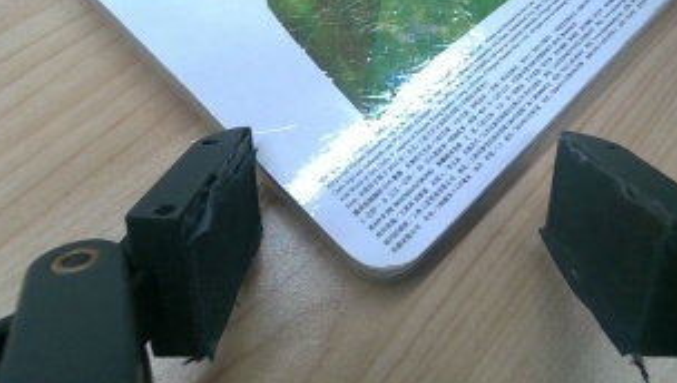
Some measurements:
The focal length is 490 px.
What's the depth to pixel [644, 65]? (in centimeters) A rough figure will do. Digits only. 13
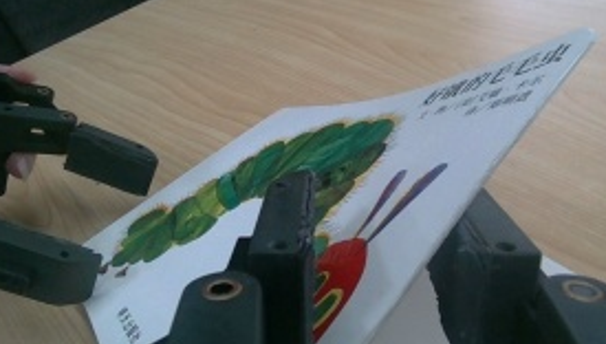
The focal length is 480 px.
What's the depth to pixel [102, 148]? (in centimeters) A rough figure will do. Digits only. 23
